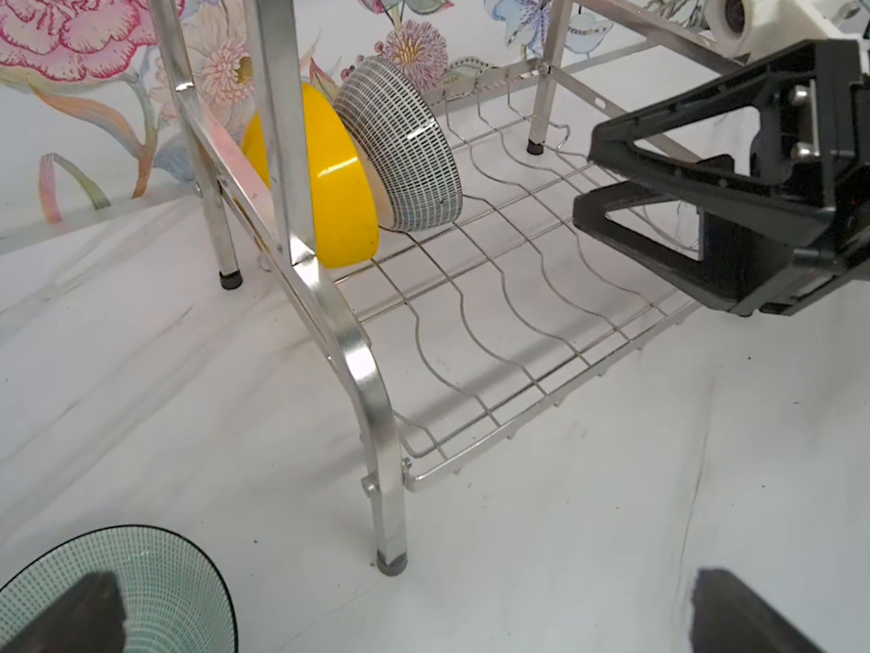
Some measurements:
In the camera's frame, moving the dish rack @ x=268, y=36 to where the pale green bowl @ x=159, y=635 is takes 7.2 cm left, 22.3 cm down and 9.1 cm forward.
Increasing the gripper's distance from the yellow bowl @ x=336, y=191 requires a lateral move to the right.
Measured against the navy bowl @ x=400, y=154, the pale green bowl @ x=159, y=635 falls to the left in the image.
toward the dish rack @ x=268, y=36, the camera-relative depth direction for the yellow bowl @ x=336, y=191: closer
